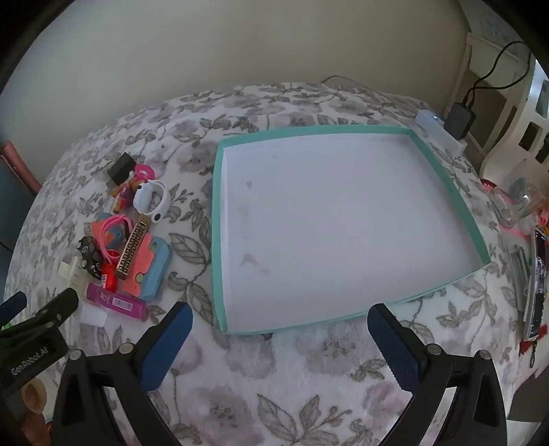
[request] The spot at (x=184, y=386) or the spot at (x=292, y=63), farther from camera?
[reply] The spot at (x=292, y=63).
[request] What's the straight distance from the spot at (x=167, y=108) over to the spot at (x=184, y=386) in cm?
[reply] 56.2 centimeters.
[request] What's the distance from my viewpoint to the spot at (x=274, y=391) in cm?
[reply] 14.6 centimeters.
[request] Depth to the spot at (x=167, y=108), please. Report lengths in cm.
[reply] 39.6 centimeters.
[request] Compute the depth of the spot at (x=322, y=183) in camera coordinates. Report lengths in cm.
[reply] 23.7 centimeters.
